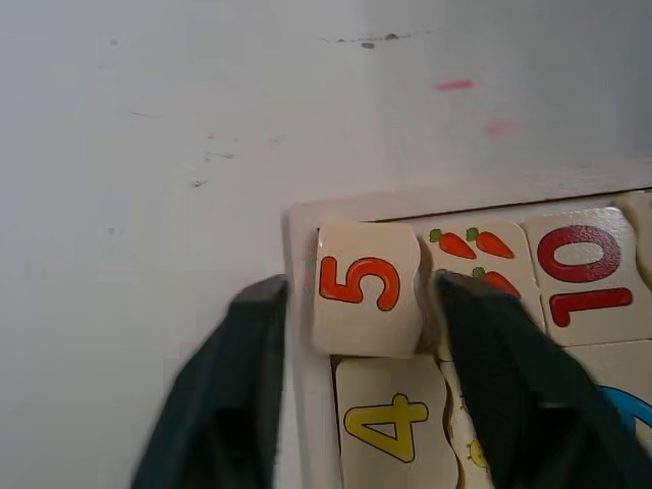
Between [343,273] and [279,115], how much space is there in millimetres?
57

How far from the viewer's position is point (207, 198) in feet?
0.41

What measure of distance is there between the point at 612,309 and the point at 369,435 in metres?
0.07

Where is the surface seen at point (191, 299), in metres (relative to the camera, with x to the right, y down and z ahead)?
(-0.040, 0.016, 0.118)

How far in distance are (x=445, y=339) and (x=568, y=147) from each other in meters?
0.07

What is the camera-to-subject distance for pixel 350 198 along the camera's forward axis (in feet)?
0.40

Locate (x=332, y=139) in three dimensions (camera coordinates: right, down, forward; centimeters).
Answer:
(0.2, -3.3, 12.7)

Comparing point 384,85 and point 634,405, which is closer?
point 634,405

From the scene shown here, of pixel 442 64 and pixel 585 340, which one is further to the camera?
pixel 442 64

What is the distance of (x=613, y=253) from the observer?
4.22 inches

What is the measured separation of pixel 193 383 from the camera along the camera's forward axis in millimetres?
65

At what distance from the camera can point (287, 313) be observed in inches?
4.45

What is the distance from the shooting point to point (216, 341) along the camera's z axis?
0.07 m

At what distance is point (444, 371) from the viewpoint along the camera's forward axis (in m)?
0.10

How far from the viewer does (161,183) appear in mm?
128

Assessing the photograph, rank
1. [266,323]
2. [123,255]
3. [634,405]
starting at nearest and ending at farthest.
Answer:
1. [266,323]
2. [634,405]
3. [123,255]

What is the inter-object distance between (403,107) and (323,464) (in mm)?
107

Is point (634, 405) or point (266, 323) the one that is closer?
point (266, 323)

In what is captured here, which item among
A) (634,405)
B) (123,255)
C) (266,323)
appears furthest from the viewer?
(123,255)

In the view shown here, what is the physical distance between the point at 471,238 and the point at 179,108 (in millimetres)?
102

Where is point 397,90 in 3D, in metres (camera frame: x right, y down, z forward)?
(0.023, -0.050, 0.129)

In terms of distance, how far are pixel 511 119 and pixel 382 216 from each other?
0.05 metres

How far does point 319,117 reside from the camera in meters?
0.13
